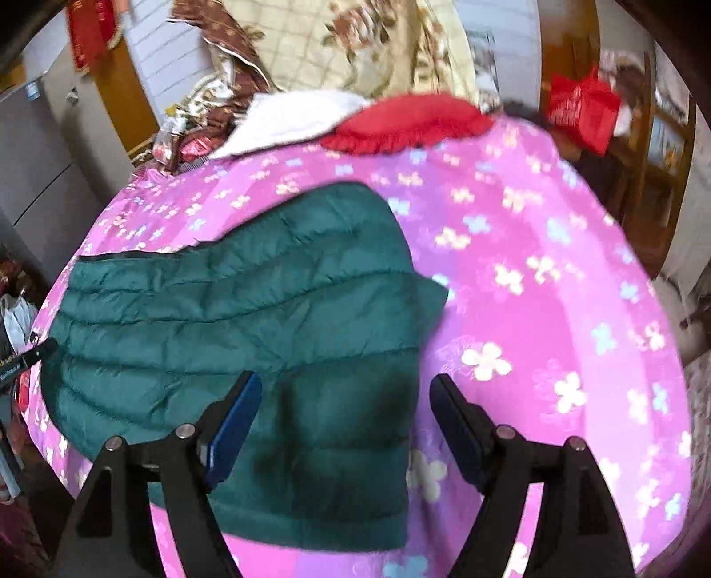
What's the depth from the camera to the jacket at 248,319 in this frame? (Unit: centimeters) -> It's roughly 17.6 centimetres from the lens.
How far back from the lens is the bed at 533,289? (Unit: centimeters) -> Roughly 24.5 centimetres from the viewpoint.
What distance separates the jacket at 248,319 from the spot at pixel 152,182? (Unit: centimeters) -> Close to 100.5 centimetres.
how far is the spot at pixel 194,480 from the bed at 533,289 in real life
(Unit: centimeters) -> The distance is about 31.8 centimetres.
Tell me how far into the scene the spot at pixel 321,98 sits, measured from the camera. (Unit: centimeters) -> 60.8 centimetres.
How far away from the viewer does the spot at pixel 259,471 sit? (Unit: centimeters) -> That's 12.5 centimetres.
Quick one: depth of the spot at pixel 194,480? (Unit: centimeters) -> About 5.1 centimetres.
